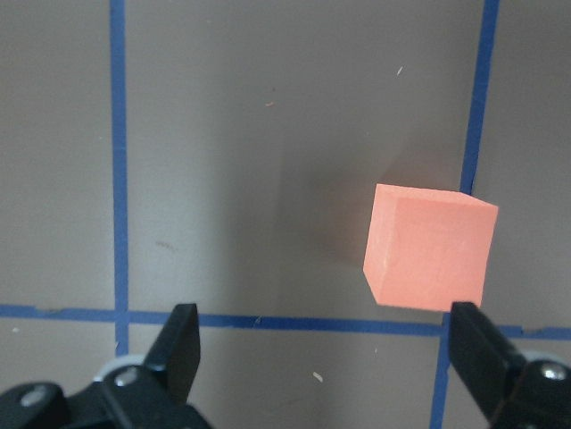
Operator: How much farther forward along the gripper's pointing direction is the block near (431,259) than the fingertips, in centimeters?
Robot: 7.9 centimeters
Operator: am I lined up on the block near (431,259) to within 5 centimeters
Robot: no
